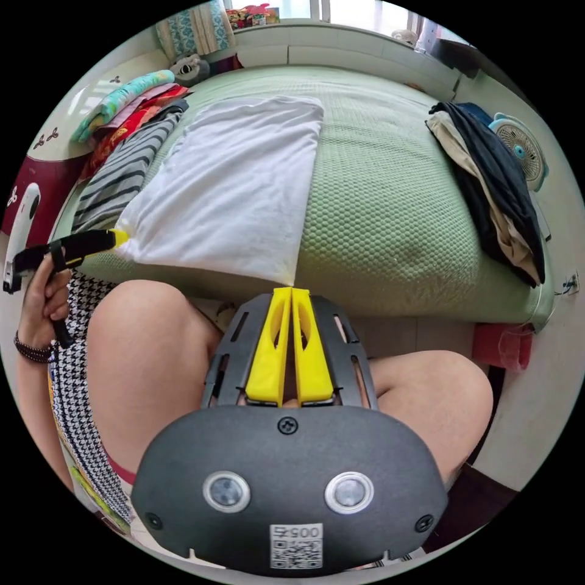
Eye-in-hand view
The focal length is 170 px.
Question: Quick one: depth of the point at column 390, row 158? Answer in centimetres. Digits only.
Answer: 19.4

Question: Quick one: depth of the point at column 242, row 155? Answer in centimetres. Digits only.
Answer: 19.7

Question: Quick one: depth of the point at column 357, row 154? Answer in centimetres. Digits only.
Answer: 19.9

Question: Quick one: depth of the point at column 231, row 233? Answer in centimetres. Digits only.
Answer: 18.5

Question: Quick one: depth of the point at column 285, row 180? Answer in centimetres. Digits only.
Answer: 18.4

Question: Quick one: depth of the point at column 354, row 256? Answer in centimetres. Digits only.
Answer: 18.3

